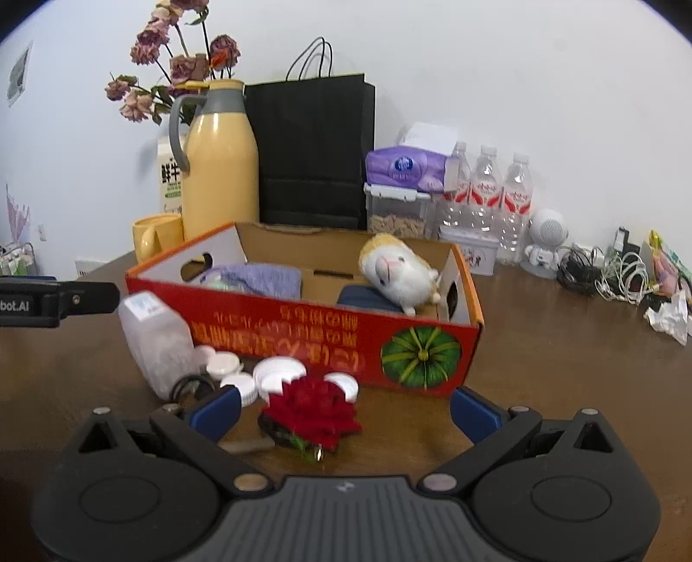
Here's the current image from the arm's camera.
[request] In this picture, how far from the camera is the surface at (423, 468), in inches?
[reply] 7.4 inches
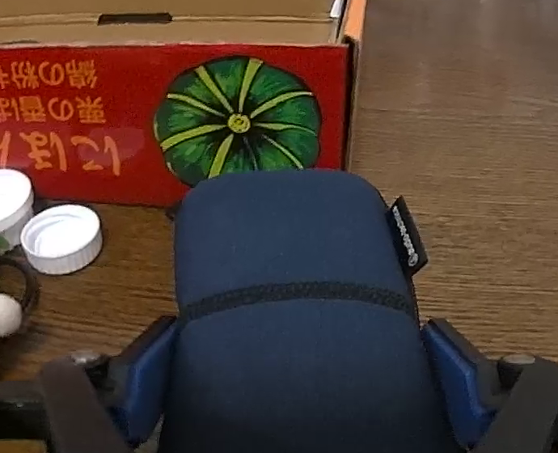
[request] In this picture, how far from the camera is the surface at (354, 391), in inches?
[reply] 4.4 inches
